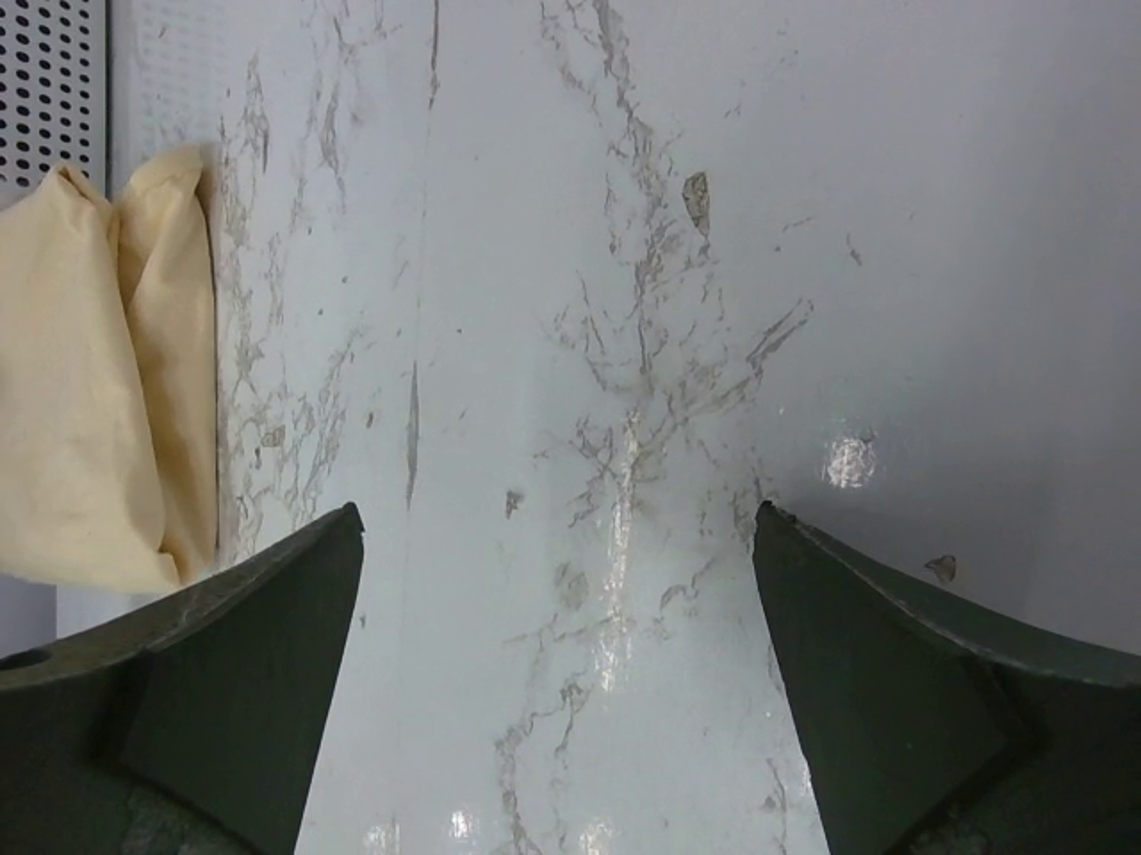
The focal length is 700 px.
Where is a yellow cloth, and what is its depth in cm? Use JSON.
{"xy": [109, 481], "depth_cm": 34.2}
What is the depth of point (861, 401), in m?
0.139
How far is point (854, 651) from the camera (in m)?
0.100
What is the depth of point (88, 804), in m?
0.065
